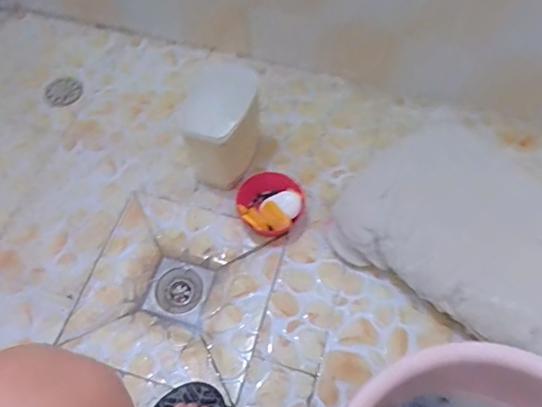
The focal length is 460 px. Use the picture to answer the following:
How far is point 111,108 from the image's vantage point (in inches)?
37.98

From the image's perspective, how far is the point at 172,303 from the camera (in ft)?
2.516

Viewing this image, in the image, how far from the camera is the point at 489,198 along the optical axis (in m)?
0.710

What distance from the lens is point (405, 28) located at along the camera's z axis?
0.920m

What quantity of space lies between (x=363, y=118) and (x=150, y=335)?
55.9cm

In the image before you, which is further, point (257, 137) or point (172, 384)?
point (257, 137)

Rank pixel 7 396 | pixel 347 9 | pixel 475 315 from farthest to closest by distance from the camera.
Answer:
1. pixel 347 9
2. pixel 475 315
3. pixel 7 396

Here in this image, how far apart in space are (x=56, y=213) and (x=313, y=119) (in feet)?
1.667

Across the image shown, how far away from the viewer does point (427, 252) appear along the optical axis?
0.704 m

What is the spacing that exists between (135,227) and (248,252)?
8.12 inches

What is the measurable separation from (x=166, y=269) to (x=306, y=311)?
24.5 centimetres

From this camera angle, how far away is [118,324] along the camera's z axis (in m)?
0.743

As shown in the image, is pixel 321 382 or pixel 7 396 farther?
pixel 321 382

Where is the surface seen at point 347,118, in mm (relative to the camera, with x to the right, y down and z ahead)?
(151, -168, 920)

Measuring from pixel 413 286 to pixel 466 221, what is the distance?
0.127m

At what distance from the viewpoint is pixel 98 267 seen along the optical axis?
0.776m

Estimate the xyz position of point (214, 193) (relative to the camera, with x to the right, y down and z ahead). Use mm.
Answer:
(-104, -19, 847)

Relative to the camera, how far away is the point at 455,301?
26.87 inches

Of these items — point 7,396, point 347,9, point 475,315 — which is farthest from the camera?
point 347,9

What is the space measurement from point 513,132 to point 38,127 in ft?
2.996

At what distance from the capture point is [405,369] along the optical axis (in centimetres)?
55.2

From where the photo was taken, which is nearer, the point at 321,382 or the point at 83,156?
the point at 321,382

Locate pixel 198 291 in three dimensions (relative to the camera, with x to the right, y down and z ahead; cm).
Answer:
(-12.1, 14.7, 77.6)
